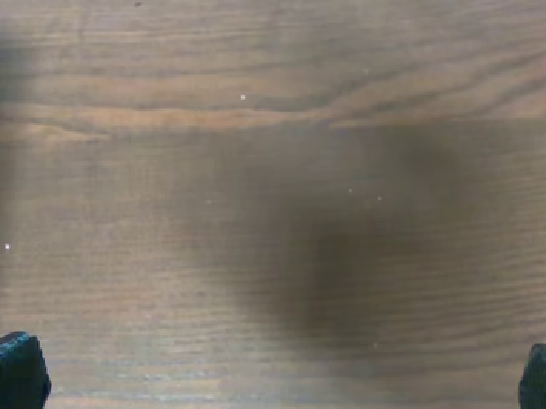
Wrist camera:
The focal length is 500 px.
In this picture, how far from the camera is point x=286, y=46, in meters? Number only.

0.342

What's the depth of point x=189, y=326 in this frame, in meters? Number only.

0.267

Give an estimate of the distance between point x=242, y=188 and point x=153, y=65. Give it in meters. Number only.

0.112

